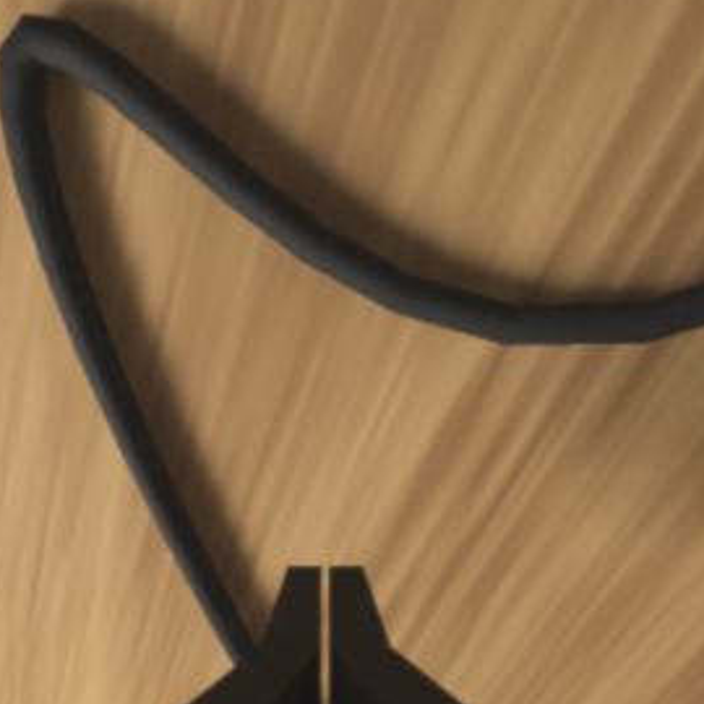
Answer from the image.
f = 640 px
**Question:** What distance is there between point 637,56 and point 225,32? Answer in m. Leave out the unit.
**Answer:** 0.054

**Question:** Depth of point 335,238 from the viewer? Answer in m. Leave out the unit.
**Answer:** 0.098

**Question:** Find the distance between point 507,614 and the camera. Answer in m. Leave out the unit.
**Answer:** 0.120

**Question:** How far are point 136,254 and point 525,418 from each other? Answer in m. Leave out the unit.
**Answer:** 0.068

